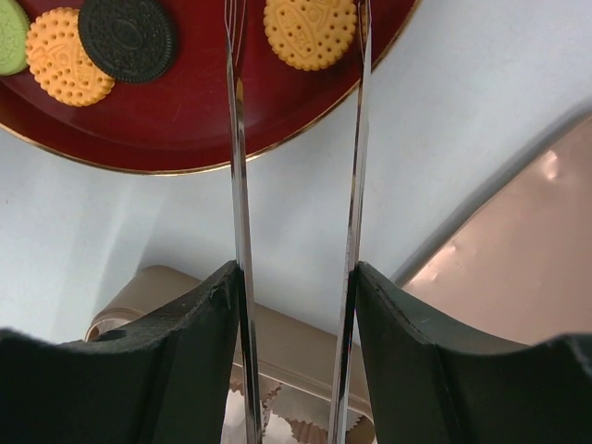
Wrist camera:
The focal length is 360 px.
Q1. The green cookie near column 15, row 23 left of the jaws? Return JSON.
A1. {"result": true}

Q2. Is the orange cookie near column 309, row 32 more than 0.073 m distant from the gripper fingertips along a straight line? Return JSON.
A2. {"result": true}

Q3. If the robot picked up the orange cookie near column 309, row 32, would it need to carry it left or right to reach the dark cookie near column 128, row 36? Return JSON.
A3. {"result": "left"}

Q4. Can you tell me if the plate near column 165, row 125 is right or left of the green cookie near column 15, row 23 in this shot? Return JSON.
A4. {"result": "right"}

Q5. Considering only the image's vertical axis, to reach the plate near column 165, row 125, which way does the green cookie near column 15, row 23 need to move? Return JSON.
A5. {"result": "down"}

Q6. with the dark cookie near column 128, row 36 as reference, is the plate near column 165, row 125 up or down in the image
Return JSON.
A6. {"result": "down"}

